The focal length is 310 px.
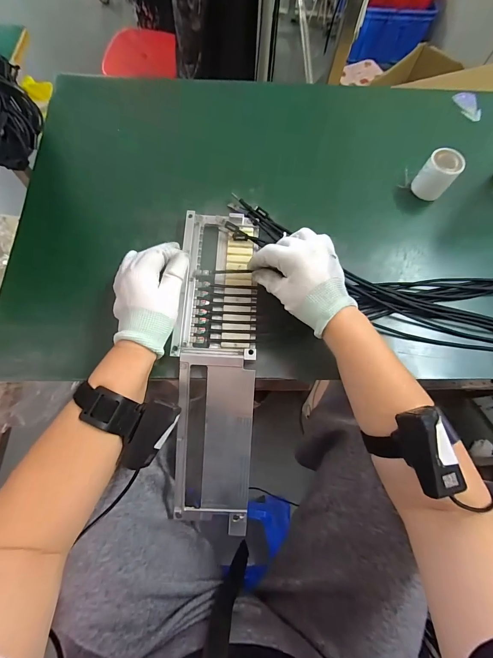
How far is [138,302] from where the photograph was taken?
0.323 metres

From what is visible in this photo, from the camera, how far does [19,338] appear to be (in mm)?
367

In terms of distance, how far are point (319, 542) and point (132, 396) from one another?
0.940ft

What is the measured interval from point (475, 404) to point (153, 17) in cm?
182.8

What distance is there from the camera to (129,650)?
1.072 ft

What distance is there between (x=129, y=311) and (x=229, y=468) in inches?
8.54

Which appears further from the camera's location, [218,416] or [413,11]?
[413,11]

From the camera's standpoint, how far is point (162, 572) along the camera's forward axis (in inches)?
14.17

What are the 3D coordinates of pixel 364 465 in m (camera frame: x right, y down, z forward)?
(0.137, 0.157, 0.355)

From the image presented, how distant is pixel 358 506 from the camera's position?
352 millimetres

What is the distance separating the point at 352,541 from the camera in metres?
0.348

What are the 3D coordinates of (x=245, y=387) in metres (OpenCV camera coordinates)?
(-0.001, 0.069, 0.358)

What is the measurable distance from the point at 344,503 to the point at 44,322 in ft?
1.428

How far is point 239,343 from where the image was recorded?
1.211 ft

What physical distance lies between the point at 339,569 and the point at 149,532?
0.223 meters

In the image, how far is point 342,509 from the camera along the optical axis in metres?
0.366

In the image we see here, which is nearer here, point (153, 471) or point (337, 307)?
point (337, 307)

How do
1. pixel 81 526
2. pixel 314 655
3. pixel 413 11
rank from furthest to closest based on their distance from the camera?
1. pixel 413 11
2. pixel 314 655
3. pixel 81 526

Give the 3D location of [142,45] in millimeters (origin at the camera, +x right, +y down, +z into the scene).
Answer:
(-373, -1014, 1095)

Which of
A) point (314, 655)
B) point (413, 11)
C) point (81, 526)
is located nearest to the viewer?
point (81, 526)

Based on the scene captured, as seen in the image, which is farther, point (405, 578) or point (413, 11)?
point (413, 11)

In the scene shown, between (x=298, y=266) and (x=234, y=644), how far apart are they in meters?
0.401

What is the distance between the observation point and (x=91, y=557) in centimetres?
32.3
